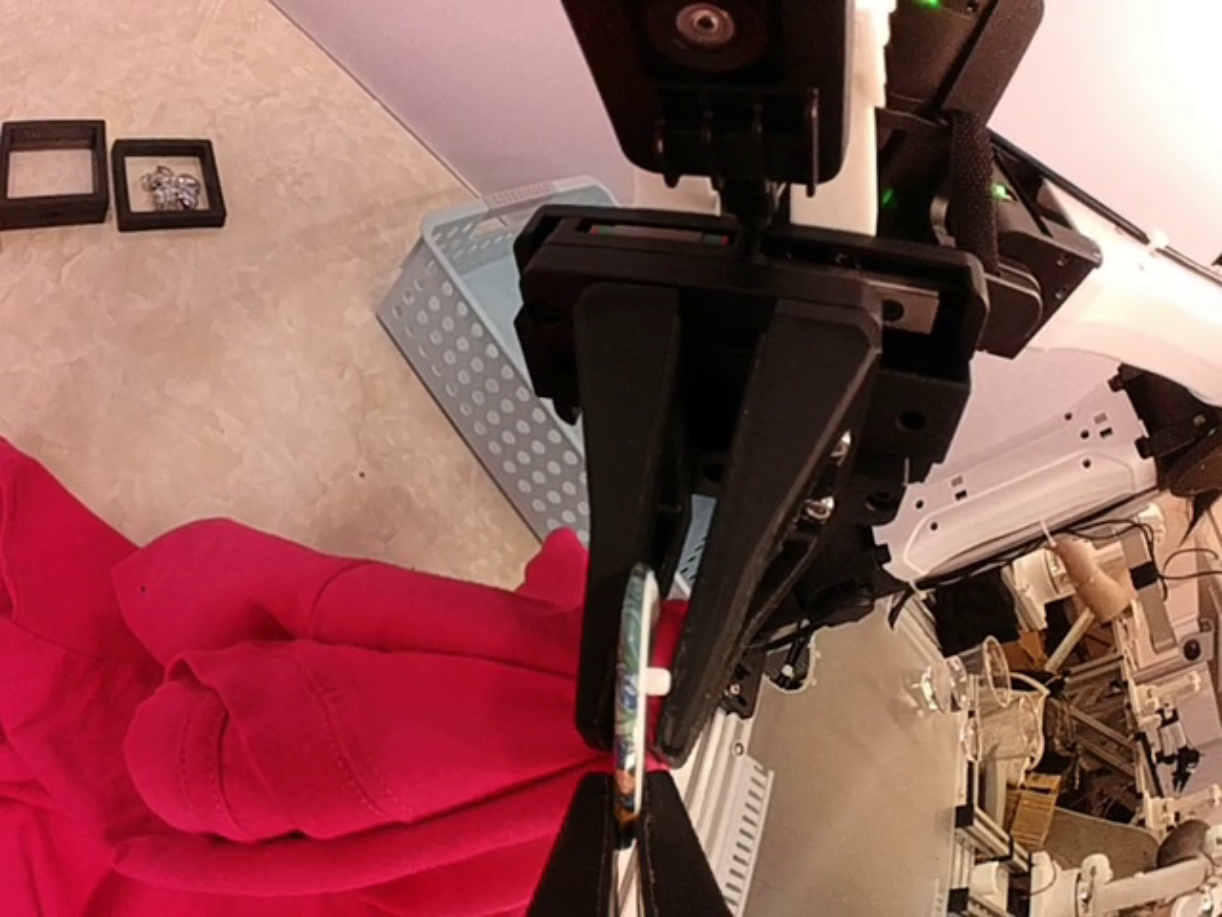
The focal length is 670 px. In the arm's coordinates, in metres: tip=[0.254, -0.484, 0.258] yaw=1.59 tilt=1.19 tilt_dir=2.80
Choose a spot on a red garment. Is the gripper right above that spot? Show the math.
Red garment: at (256, 725)
Going straight down, the gripper lands at: (500, 808)
Gap right in the image ≈ -0.041 m
Gap up in the image ≈ 0.011 m
Image right, in the arm's axes = (cos(yaw), sin(yaw)) = (cos(1.59), sin(1.59)) = (-0.019, 1.000)
Image up, in the arm's axes = (-sin(yaw), cos(yaw)) = (-1.000, -0.019)
Move = gap right × image right + gap up × image up = -0.041 × (-0.019, 1.000) + 0.011 × (-1.000, -0.019) = (-0.010, -0.041) m
New position = tip + move = (0.254, -0.484) + (-0.010, -0.041) = (0.244, -0.525) m
Distance to move = √((-0.010)² + (-0.041)²) = 0.042 m
Lined up (within 0.02 m)? 0.042 ≥ 0.02, so no
